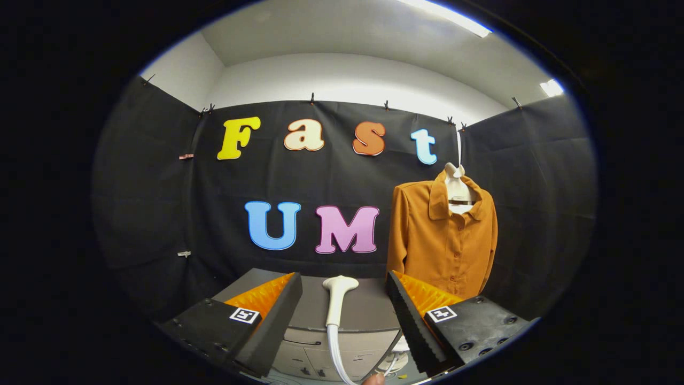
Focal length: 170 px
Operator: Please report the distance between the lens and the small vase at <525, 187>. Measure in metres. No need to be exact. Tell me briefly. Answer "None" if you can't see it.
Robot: None
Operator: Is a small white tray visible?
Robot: no
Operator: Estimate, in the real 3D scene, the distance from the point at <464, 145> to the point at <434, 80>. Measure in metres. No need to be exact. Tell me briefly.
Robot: approx 0.86 m
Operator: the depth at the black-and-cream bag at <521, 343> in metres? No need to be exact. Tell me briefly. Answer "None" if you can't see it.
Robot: None
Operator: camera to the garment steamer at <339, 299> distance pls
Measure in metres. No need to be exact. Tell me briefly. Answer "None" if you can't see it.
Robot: 0.42 m, roughly.
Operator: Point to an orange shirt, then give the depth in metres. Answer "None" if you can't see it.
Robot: <441, 240>, 0.46 m
